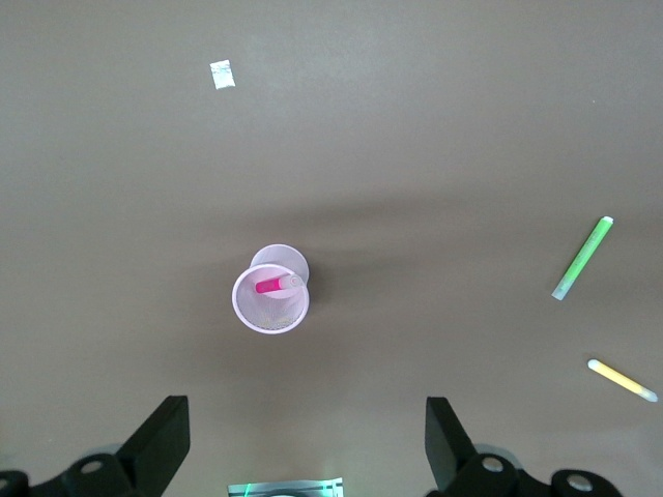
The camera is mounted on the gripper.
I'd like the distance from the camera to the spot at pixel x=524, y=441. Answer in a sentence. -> The z-distance from the camera to the spot at pixel x=524, y=441 is 0.662 m.
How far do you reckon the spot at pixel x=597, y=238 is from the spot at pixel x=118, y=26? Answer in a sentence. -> Between the spot at pixel x=597, y=238 and the spot at pixel x=118, y=26, the distance is 0.666 m.
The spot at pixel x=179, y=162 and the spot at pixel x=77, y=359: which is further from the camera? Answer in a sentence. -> As for the spot at pixel x=179, y=162 and the spot at pixel x=77, y=359, the farther away is the spot at pixel x=77, y=359.
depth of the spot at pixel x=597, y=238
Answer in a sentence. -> In camera coordinates, the spot at pixel x=597, y=238 has a depth of 0.544 m.
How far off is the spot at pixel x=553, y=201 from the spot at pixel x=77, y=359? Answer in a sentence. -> The distance separating the spot at pixel x=77, y=359 and the spot at pixel x=553, y=201 is roughly 0.728 m.
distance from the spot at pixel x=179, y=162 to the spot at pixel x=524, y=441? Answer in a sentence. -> The actual distance between the spot at pixel x=179, y=162 and the spot at pixel x=524, y=441 is close to 0.689 m.
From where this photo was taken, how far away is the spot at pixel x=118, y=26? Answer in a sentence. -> Relative to the camera, the spot at pixel x=118, y=26 sits at a depth of 0.470 m.
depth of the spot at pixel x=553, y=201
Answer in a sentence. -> The distance between the lens and the spot at pixel x=553, y=201 is 0.540 m.
